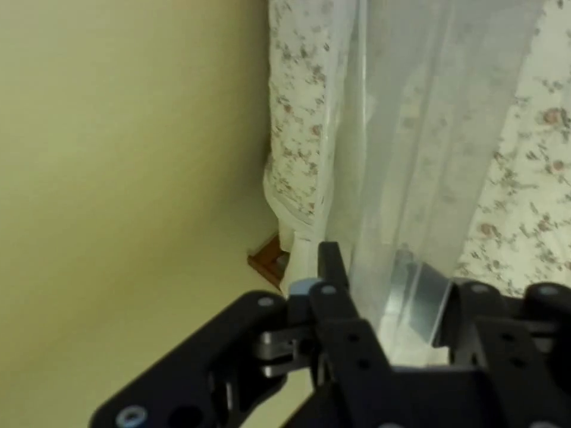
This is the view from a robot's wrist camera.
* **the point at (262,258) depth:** 2.0 m
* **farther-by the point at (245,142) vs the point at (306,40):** 0.7 m
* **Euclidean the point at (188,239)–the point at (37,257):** 0.7 m
